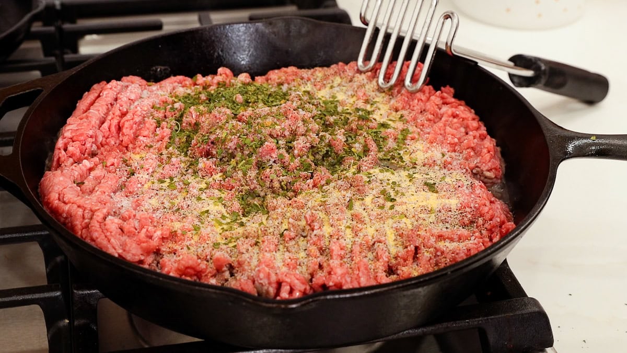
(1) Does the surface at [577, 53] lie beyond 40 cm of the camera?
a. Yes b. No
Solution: a
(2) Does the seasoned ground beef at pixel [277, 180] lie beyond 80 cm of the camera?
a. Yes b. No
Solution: b
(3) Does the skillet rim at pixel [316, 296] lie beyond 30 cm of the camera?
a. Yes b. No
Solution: a
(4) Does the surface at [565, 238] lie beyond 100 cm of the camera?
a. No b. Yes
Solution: a
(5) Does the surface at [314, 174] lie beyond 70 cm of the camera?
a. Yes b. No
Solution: b
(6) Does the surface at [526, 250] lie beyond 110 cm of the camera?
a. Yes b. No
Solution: b
